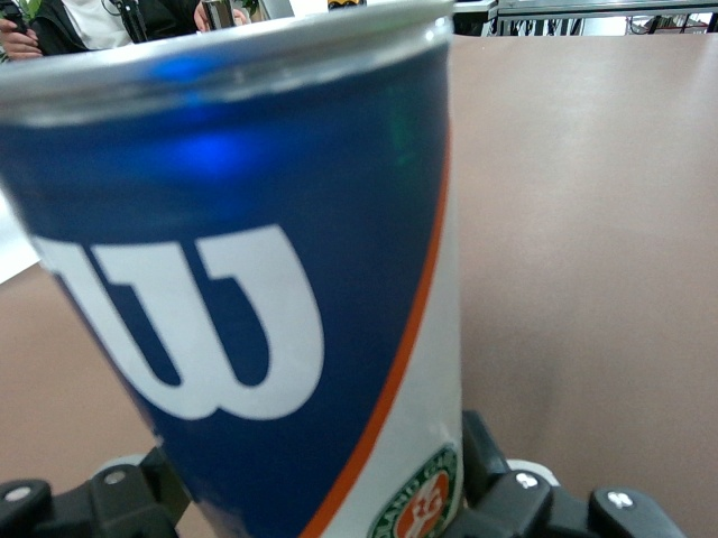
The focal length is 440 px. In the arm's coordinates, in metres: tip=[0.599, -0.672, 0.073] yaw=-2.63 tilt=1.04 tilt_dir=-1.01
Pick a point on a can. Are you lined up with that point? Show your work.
Can: at (230, 193)
Spot straight below the gripper: (335, 438)
Error right in the image ~ 0.002 m
Error up in the image ~ -0.033 m (as if seen from straight overhead; perspective puts the point's pixel above the landing spot)
Image right, in the arm's axes = (cos(yaw), sin(yaw)) = (cos(-2.63), sin(-2.63)) = (-0.872, -0.490)
Image up, in the arm's axes = (-sin(yaw), cos(yaw)) = (0.490, -0.872)
Move = error right * image right + error up * image up = 0.002 * (-0.872, -0.490) + (-0.033) * (0.490, -0.872) = (-0.018, 0.028) m
Goal = tip + move = (0.599, -0.672) + (-0.018, 0.028) = (0.581, -0.644) m
Length of the move = sqrt((-0.018)**2 + 0.028**2) = 0.033 m
Lined up (within 0.02 m)? 0.033 >= 0.02, so no
